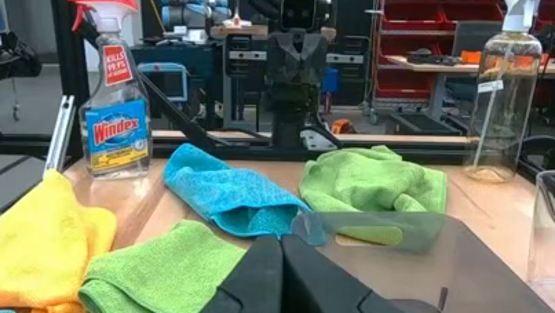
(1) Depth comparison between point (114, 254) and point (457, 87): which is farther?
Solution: point (457, 87)
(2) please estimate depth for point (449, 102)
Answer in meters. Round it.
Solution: 3.4
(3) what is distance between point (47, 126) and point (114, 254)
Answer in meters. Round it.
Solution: 3.8
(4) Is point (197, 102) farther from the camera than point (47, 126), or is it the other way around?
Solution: point (47, 126)
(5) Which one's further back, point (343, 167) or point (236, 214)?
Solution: point (343, 167)
